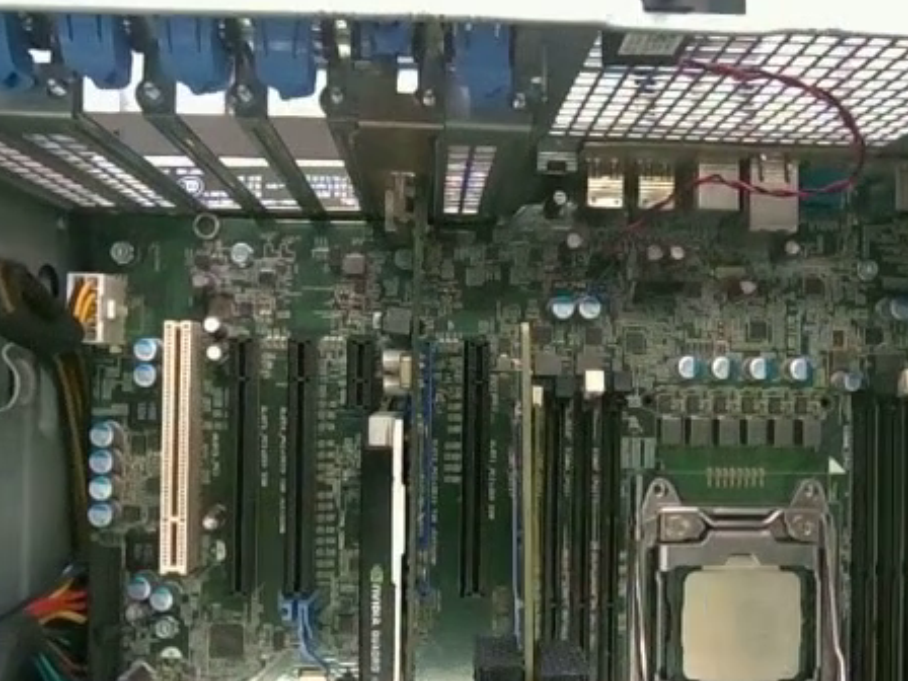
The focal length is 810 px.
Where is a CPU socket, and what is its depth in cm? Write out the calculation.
Location: (740, 637)
Edges: (636, 607), (837, 610)
Apparent size = sqrt((837 - 636)^2 + (610 - 607)^2) = 201 px
True size: about 7.3 cm
Depth = focal length * true size / apparent size = 810 * 7.3 / 201 = 29.4 cm
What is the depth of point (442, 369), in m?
0.288
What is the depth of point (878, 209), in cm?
28.7
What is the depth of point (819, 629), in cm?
28.8
